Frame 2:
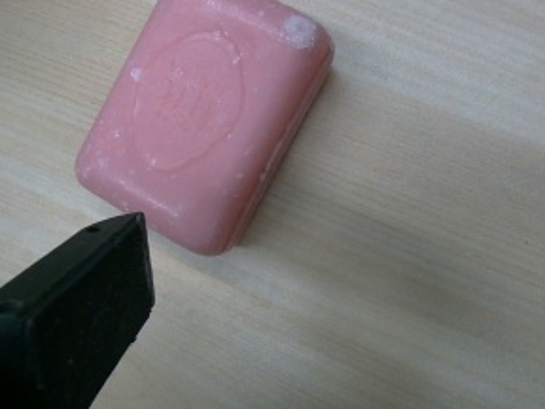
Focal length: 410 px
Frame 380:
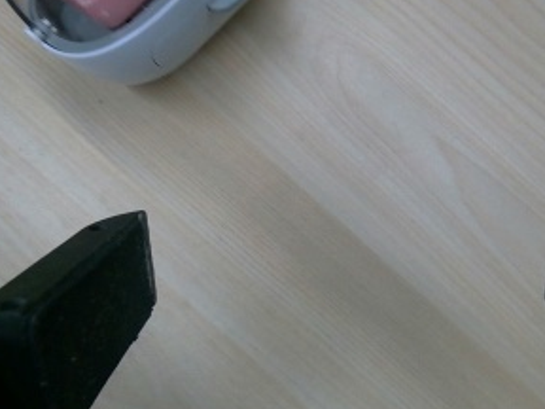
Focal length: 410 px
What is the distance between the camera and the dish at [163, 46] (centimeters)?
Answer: 17.4
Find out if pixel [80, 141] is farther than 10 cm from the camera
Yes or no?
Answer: yes
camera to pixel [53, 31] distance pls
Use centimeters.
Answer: 17.7
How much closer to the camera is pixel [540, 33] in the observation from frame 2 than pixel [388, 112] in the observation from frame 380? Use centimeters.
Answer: 9.3
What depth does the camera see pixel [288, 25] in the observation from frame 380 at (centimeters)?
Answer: 22.3
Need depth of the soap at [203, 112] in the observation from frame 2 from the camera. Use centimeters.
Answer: 12.2
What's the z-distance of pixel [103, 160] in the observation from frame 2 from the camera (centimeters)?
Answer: 13.0
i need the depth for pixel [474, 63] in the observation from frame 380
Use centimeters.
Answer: 21.9
